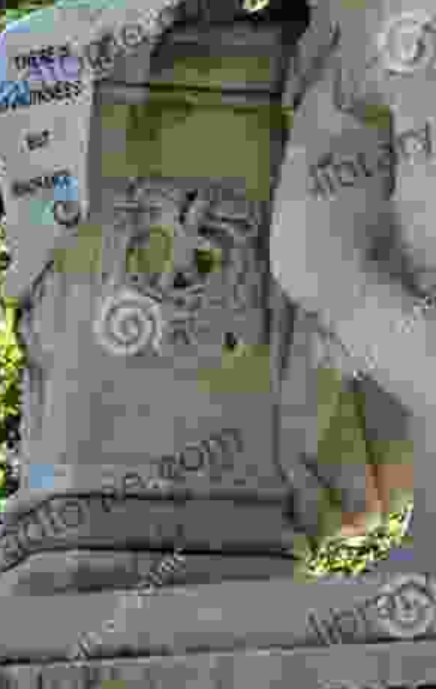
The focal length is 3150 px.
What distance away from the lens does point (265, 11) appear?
8.33 metres

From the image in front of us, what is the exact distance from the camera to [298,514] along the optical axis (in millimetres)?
8048

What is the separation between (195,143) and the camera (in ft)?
26.9

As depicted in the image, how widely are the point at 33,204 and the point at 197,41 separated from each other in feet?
1.97

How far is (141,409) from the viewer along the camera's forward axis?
8.02m

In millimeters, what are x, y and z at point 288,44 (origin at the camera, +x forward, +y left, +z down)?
(8190, -184, -784)

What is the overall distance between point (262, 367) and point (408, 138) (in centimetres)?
77

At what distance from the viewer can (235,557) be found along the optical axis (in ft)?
26.0

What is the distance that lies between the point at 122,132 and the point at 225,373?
0.67m

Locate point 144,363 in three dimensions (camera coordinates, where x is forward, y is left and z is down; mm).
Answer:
(8037, 187, 48)

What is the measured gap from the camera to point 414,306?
7582mm

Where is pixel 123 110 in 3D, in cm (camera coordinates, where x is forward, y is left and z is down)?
(808, 24, -60)

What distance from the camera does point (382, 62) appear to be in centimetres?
775

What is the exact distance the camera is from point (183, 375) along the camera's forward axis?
8.05 m

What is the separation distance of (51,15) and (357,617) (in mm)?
1936

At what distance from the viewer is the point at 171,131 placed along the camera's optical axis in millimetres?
8151

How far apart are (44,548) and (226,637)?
0.75 m

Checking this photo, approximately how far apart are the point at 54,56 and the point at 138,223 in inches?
19.2
